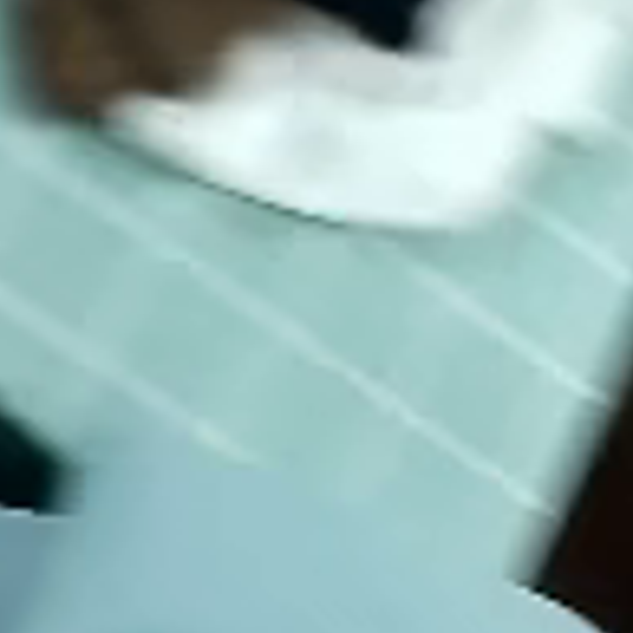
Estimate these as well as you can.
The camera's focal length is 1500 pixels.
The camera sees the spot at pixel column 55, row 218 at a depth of 55.0 cm.
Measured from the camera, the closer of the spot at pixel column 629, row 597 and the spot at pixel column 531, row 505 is the spot at pixel column 531, row 505.
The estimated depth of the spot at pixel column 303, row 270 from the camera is 58.0 cm.
